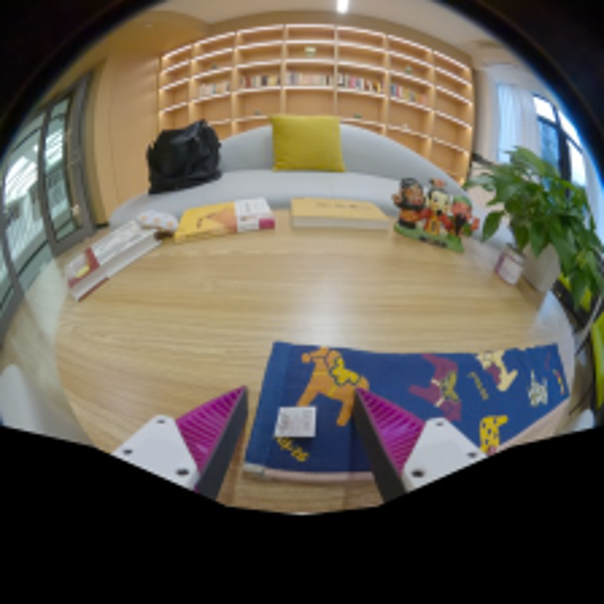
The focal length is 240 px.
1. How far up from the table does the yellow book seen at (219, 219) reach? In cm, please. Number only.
1.9
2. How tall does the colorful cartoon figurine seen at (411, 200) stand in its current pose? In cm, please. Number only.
11.5
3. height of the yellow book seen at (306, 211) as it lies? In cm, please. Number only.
2.6
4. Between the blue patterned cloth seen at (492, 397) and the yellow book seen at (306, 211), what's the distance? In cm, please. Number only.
45.0
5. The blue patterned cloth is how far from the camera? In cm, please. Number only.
17.7
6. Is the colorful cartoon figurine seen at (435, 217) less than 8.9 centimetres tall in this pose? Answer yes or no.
no
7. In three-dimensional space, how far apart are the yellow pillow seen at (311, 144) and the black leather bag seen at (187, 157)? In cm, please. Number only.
66.4
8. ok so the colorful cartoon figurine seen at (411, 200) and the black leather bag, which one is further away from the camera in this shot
black leather bag
